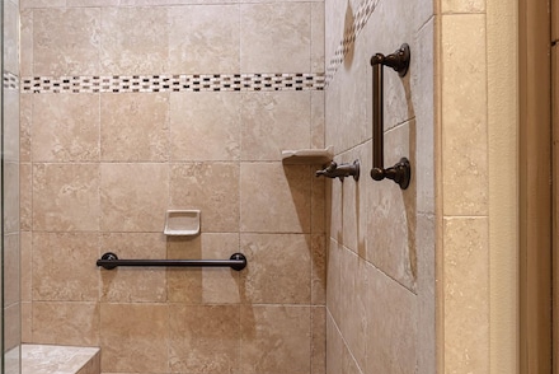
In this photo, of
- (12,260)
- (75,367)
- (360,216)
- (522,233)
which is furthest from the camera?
(75,367)

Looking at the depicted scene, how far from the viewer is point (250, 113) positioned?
1.99 m

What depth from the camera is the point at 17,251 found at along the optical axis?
41.3 inches

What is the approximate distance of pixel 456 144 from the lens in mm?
729

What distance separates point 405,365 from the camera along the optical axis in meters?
0.88

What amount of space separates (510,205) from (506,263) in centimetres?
9

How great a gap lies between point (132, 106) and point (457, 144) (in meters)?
1.60

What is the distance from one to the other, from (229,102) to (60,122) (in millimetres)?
785

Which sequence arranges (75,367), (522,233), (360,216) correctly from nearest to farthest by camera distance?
(522,233)
(360,216)
(75,367)

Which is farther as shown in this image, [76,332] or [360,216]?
[76,332]

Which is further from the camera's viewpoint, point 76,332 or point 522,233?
point 76,332

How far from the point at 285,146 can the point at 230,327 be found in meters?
0.85

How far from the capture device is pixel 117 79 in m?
1.98

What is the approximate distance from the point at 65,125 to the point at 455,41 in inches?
70.1

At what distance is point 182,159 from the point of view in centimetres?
199

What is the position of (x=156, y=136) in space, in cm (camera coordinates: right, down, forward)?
(-56, -23, 199)

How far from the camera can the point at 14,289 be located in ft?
3.52

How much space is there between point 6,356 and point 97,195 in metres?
1.08

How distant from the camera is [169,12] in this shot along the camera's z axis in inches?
78.5

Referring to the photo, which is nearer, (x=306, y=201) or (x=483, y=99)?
(x=483, y=99)

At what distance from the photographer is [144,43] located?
199 centimetres

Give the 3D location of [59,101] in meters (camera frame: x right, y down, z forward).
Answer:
(-1.01, -0.39, 1.99)

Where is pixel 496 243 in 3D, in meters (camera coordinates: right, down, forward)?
(0.34, 0.09, 0.73)
